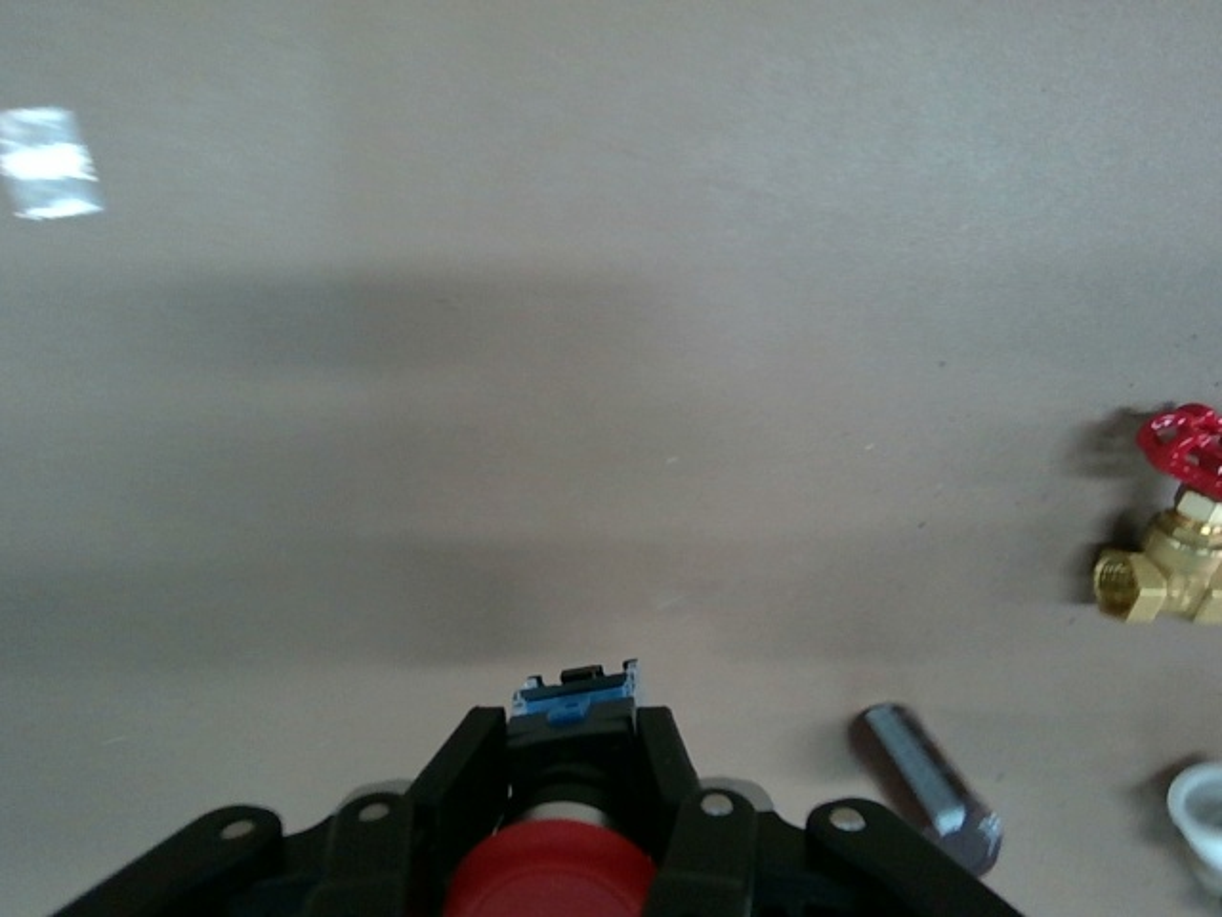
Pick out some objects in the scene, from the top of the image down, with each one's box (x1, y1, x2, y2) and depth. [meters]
- silver tape piece: [0, 107, 103, 220]; 0.230 m
- brass valve: [1094, 405, 1222, 623]; 0.246 m

